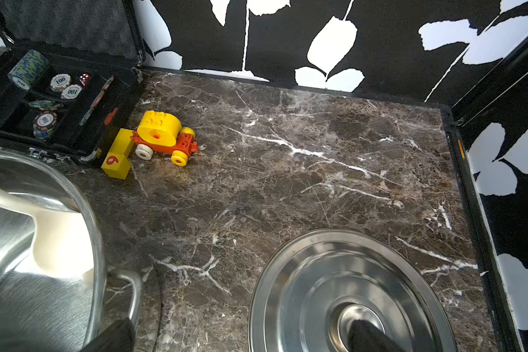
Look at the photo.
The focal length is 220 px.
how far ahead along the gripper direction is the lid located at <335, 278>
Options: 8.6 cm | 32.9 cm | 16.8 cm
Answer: 16.8 cm
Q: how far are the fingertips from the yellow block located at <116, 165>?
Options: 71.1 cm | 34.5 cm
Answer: 34.5 cm
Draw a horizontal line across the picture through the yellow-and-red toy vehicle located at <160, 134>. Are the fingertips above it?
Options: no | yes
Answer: no
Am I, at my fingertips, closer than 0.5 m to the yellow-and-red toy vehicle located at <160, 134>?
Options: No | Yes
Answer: Yes
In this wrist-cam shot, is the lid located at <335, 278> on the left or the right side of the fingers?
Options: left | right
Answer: right
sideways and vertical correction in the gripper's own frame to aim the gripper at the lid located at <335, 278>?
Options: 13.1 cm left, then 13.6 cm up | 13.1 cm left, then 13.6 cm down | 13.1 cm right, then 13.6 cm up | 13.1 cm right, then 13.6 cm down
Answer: 13.1 cm right, then 13.6 cm down
